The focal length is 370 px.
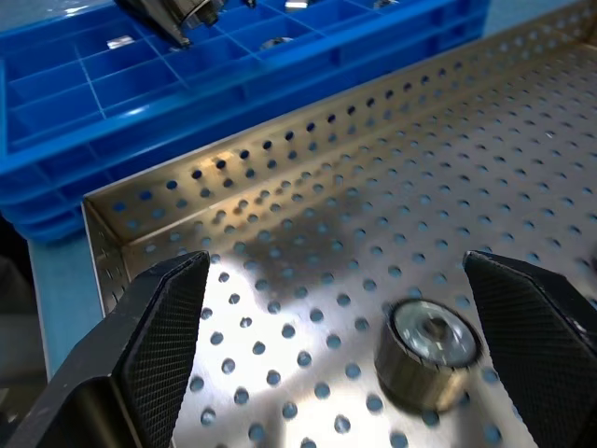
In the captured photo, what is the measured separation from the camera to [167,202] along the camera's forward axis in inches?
8.04

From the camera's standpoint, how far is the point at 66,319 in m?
0.18

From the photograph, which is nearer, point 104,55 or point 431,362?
point 431,362

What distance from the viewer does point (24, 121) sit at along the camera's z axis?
0.26 metres

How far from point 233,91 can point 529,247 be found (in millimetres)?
180

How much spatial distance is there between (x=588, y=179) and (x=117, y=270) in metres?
0.26

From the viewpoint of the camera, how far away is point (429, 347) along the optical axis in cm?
12.4

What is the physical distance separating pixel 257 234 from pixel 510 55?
23.6cm

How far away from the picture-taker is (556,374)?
0.07 meters

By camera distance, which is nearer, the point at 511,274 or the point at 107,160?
the point at 511,274

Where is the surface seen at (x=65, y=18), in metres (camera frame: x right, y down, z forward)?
(-0.204, -0.188, 0.324)

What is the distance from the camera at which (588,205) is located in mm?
192

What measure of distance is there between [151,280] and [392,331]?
89mm

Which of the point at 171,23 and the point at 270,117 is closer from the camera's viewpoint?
the point at 171,23

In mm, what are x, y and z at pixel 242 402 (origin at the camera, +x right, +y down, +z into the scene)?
(-20, 70, 146)

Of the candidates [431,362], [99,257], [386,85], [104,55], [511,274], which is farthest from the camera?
[104,55]

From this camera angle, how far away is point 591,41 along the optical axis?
11.60 inches

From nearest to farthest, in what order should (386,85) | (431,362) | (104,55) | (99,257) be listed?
(431,362) < (99,257) < (386,85) < (104,55)

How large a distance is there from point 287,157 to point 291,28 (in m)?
0.15

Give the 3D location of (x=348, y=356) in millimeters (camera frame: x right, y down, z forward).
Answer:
(23, 54, 153)

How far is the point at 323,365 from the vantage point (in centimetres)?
15.2

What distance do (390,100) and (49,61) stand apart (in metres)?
0.31

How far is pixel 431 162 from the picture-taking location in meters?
0.23
